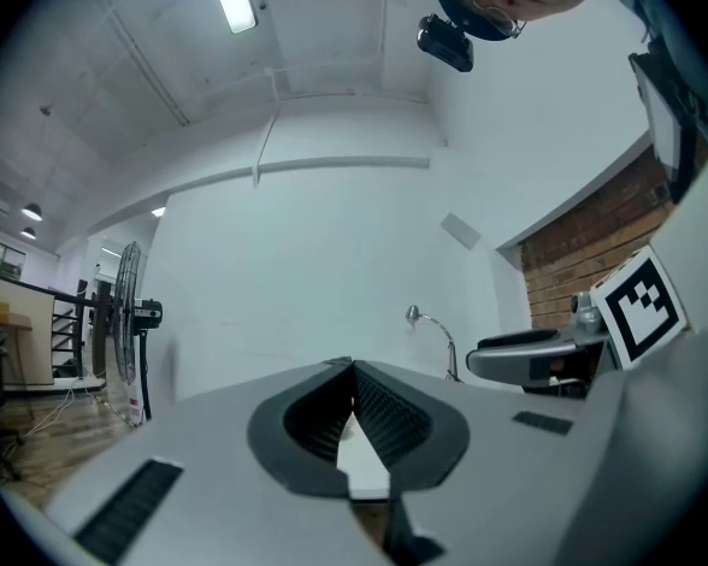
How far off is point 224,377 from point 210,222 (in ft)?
3.394

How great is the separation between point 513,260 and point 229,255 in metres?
1.629

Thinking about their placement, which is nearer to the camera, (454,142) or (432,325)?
(432,325)

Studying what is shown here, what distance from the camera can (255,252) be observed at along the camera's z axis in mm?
986

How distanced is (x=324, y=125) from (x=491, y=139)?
1.213 metres

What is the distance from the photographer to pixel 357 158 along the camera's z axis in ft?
3.575

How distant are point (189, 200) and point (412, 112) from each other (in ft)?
6.838

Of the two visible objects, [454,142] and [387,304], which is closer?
[387,304]

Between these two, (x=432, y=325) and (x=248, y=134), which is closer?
(x=432, y=325)

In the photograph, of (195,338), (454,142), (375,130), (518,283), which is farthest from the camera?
(375,130)

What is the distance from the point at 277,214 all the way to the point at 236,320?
67.8 centimetres

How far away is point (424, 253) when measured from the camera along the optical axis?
0.964 m

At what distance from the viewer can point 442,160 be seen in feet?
3.162

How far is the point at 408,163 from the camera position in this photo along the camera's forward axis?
3.649ft

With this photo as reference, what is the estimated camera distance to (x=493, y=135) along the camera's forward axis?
26.11 inches

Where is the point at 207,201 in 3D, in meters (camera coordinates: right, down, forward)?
(-1.132, -0.621, 1.100)

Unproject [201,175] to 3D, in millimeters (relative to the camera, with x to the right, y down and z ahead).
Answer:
(-1273, -891, 1102)

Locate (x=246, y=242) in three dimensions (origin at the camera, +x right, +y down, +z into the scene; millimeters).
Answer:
(-662, -245, 1003)

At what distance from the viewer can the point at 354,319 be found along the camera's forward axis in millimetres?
889

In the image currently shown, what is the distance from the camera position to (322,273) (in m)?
0.947

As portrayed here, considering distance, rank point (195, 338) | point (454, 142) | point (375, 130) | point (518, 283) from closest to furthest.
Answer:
point (518, 283), point (195, 338), point (454, 142), point (375, 130)

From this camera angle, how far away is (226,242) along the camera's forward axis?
100.9 cm

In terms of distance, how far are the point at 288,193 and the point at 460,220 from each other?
1058 millimetres
